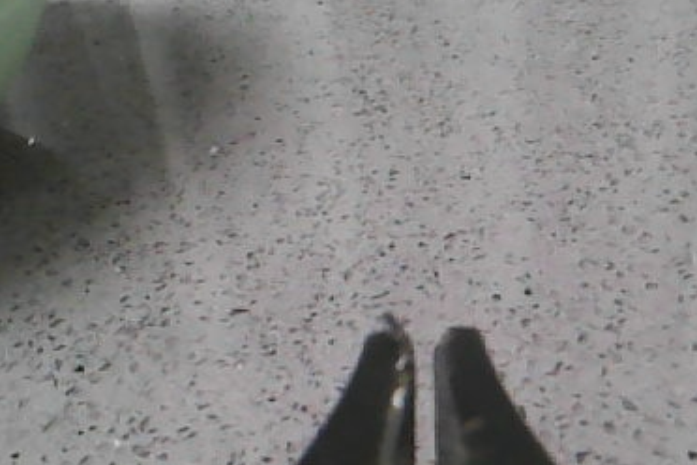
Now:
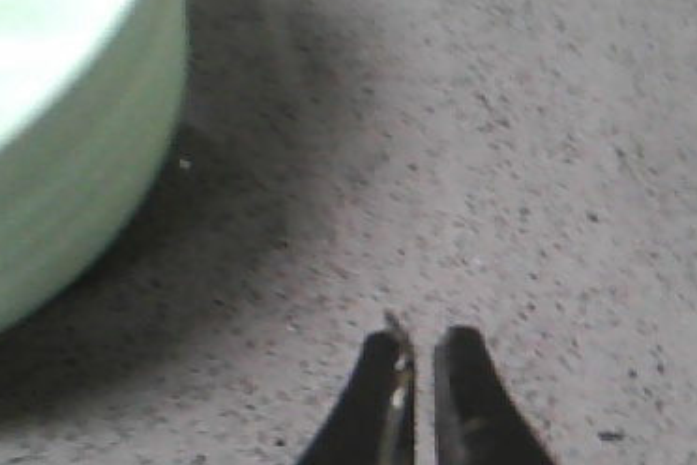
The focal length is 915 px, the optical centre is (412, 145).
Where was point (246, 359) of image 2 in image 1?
[57, 296]
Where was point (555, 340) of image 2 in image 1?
[415, 274]
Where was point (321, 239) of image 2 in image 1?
[169, 196]
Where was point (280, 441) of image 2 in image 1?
[79, 367]
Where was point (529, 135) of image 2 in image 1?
[405, 118]
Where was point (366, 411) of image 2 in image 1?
on the gripper
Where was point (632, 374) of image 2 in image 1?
[497, 300]
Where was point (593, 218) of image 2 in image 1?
[465, 178]
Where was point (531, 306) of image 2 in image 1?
[391, 247]
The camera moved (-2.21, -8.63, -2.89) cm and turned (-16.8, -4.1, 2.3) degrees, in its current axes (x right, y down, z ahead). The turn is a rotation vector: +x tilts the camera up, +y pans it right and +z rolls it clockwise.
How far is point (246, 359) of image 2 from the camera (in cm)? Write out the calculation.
In image 1: (57, 296)
Lens distortion: small
With the camera's turn undone = (57, 296) rotated by (16.8, 4.1, -2.3) degrees = (134, 38)
Shift in y = 38 - 359 = -321 px
Pixels from centre = 38 - 145 = -107 px
Depth = (focal length * move down - pixels from centre * move ahead) / shift = (915 * (-8.63) - (-107) * (-2.89)) / (-321) = (-7896.45 - 309.23) / (-321) = -8205.68 / (-321) = 25.6 cm
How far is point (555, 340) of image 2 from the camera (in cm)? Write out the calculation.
In image 1: (415, 274)
Lens distortion: small
With the camera's turn undone = (415, 274) rotated by (16.8, 4.1, -2.3) degrees = (481, 2)
Shift in y = 2 - 340 = -338 px
Pixels from centre = 2 - 145 = -143 px
Depth = (focal length * move down - pixels from centre * move ahead) / shift = (915 * (-8.63) - (-143) * (-2.89)) / (-338) = (-7896.45 - 413.27) / (-338) = -8309.72 / (-338) = 24.6 cm
